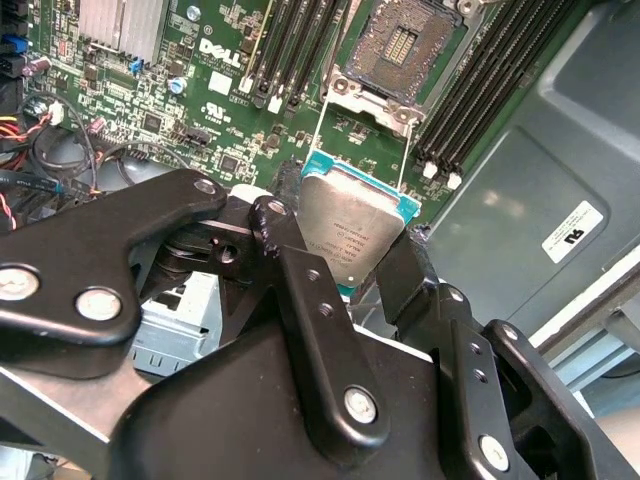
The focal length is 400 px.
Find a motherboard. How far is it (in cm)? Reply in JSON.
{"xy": [225, 82], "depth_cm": 25.7}
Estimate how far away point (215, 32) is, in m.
0.240
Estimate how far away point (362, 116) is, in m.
0.269
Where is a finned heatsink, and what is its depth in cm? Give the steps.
Location: (127, 27)
Edge pixels: (80, 15), (161, 31)
Size in pixels = √((161 − 80)² + (31 − 15)²) = 83 px
True size ≈ 4.7 cm
Distance = focal length × true size ÷ size in pixels = 400 × 4.7 ÷ 83 = 22.7 cm
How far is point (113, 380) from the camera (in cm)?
6.3
